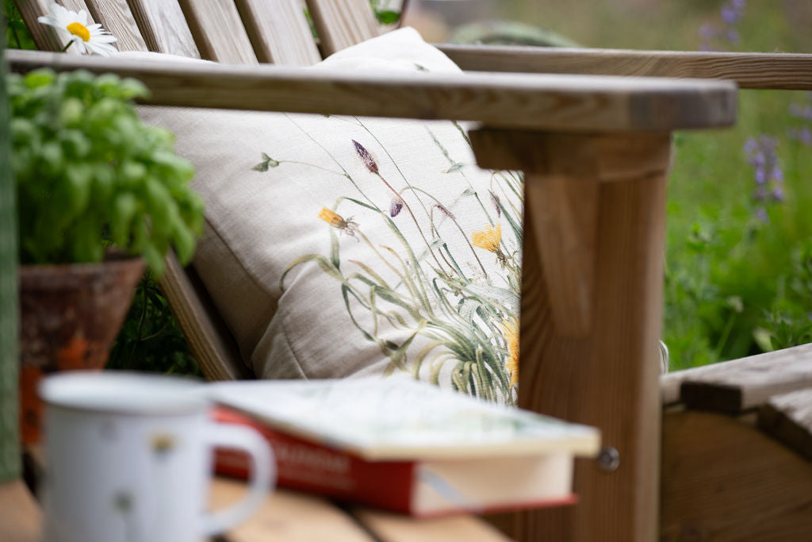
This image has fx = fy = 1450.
At what distance from the camera does the cream cushion at (357, 236) appear in cm? 121 centimeters.
How long do you think the terracotta flower pot is in cm? 12 centimeters.
Depth reading at the terracotta flower pot in cm? 83 centimeters.
